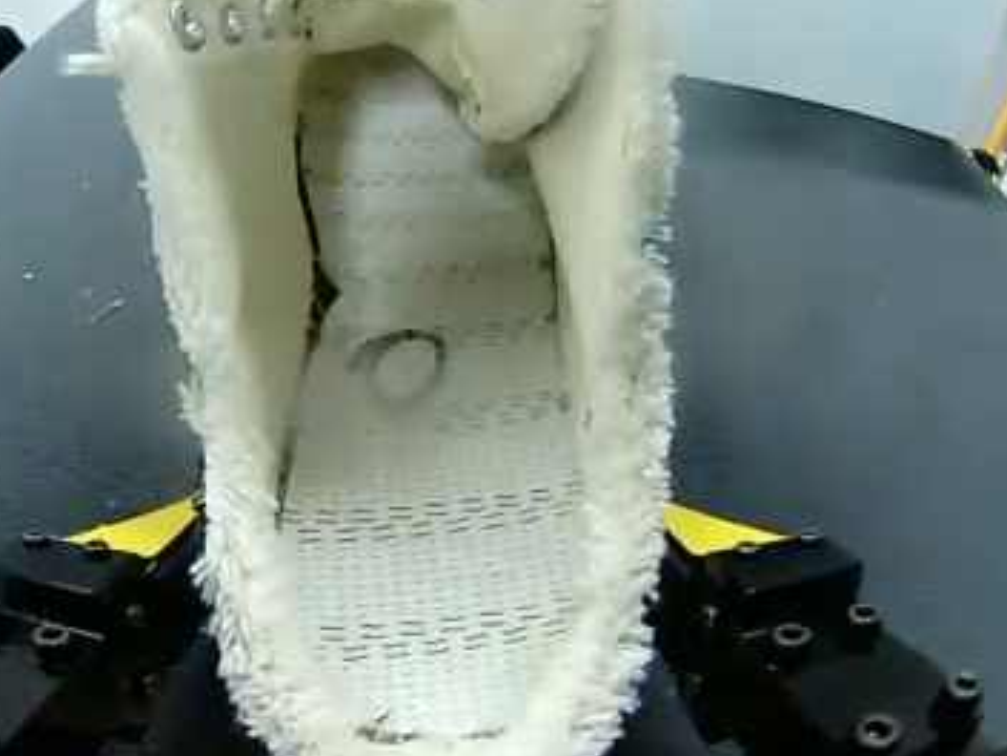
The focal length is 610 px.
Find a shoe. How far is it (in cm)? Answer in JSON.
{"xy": [399, 107], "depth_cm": 15.5}
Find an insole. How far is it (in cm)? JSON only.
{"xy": [430, 499], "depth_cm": 11.6}
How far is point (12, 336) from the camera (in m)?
0.148
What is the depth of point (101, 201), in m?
0.193
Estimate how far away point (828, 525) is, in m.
0.126
